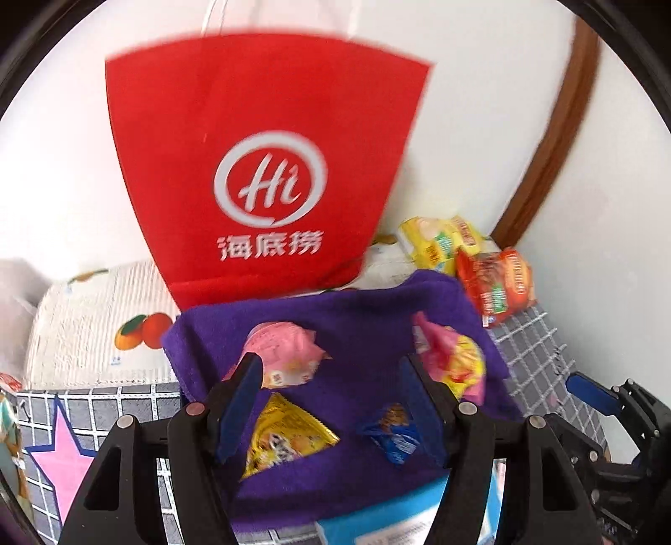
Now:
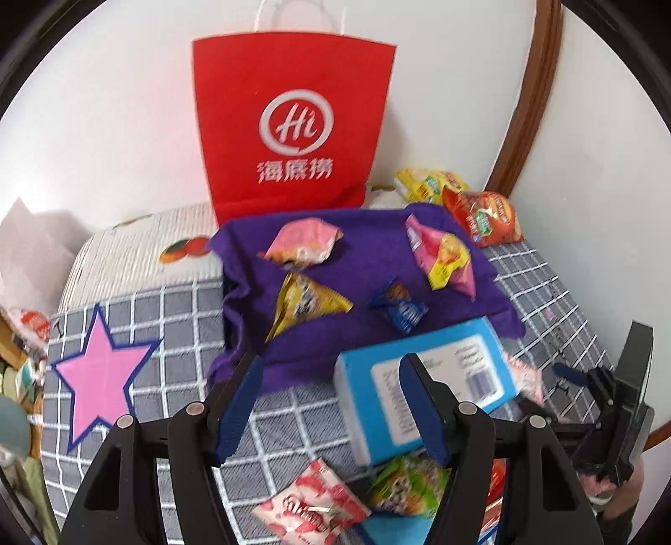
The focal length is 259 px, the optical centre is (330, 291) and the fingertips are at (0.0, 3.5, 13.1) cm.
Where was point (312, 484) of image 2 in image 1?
out of view
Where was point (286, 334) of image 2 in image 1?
[262, 474]
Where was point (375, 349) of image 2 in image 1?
[359, 518]
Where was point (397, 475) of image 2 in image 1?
out of view
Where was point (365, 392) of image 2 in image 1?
out of view
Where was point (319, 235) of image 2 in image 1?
[300, 349]
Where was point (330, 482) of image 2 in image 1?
out of view
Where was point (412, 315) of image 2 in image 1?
[408, 446]
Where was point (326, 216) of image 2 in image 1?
[311, 310]
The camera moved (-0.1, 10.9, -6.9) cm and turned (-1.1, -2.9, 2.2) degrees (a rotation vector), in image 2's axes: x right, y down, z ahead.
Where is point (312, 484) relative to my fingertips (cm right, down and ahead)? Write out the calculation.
Match in image 1: out of view, so can't triangulate
Estimated depth ≈ 15.9 cm
Right of the camera ≈ -1.4 cm
Down from the camera ≈ 15.1 cm
From the fingertips = (right, down, depth) - fingertips = (-1.4, 15.1, 15.9) - (0.0, 3.5, 13.1) = (-1.4, 11.6, 2.8) cm
Would closing now pinch that exact spot? no
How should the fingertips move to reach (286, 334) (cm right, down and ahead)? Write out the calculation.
Match in image 1: (262, 474)
Lens distortion: too large to triangulate
Estimated depth ≈ 25.2 cm
Right of the camera ≈ -4.4 cm
Down from the camera ≈ 4.3 cm
From the fingertips = (right, down, depth) - fingertips = (-4.4, 4.3, 25.2) - (0.0, 3.5, 13.1) = (-4.4, 0.8, 12.1) cm
Would closing now pinch that exact spot? no
